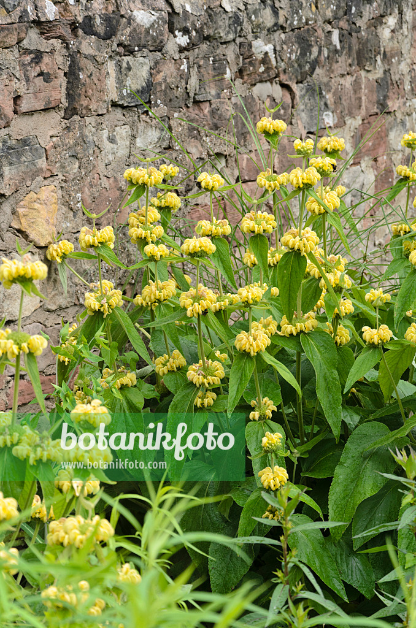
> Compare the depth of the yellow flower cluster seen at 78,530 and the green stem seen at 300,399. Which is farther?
The green stem
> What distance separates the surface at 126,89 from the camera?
~203 centimetres
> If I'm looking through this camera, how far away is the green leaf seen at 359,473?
~142 centimetres
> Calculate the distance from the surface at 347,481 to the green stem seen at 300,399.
~17 centimetres
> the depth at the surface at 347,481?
~142 centimetres
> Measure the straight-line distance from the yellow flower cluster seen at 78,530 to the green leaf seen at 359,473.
~57 centimetres
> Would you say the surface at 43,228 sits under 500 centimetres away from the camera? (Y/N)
Y
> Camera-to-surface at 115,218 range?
~204 centimetres
